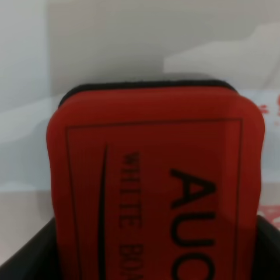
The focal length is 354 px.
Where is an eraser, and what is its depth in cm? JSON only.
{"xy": [155, 192], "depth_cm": 8.6}
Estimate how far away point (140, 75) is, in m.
0.102
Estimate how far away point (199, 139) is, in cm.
8.3
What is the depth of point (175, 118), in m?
0.082
